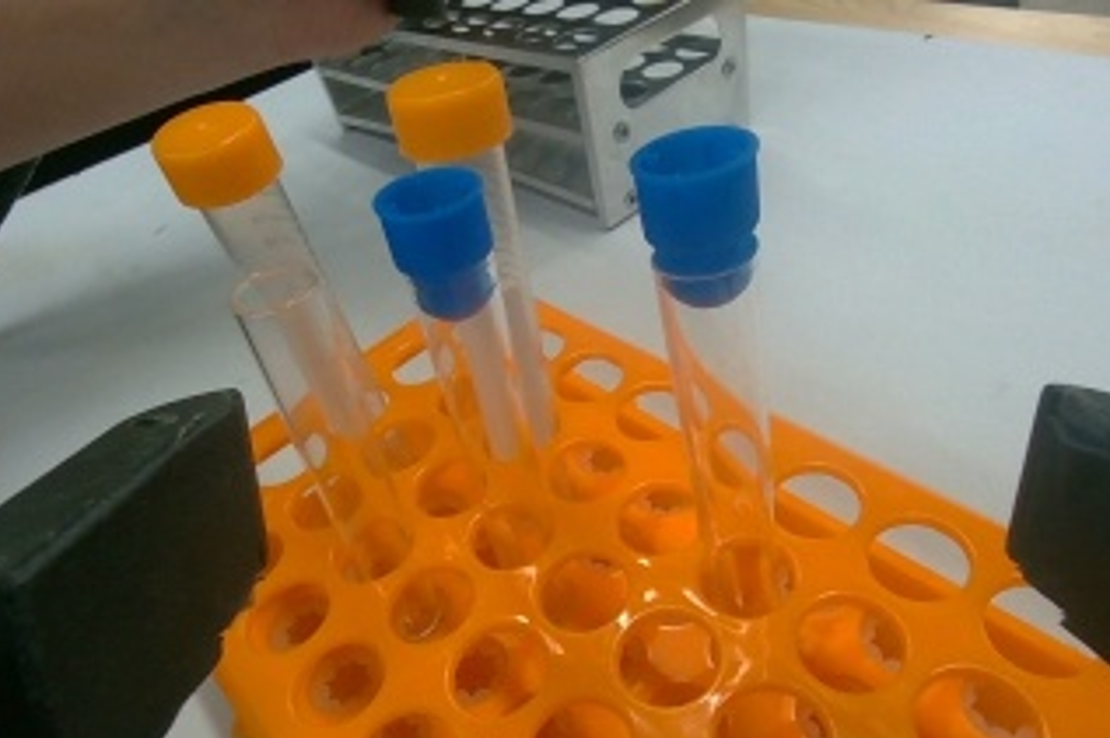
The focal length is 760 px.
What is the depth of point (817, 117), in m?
0.372
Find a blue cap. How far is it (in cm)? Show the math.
Pixel: (428, 201)
Edge pixels: (424, 169), (452, 321)
Apparent size = sqrt((452 - 424)**2 + (321 - 169)**2) = 155 px
Actual size ~ 2.3 cm
Distance = focal length * actual size / apparent size = 760 * 2.3 / 155 = 11.3 cm
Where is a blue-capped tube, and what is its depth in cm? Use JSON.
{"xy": [698, 166], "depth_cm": 9.8}
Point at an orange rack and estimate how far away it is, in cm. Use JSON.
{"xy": [512, 687], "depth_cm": 15.1}
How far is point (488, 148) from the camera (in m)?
0.134
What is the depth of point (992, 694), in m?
0.125
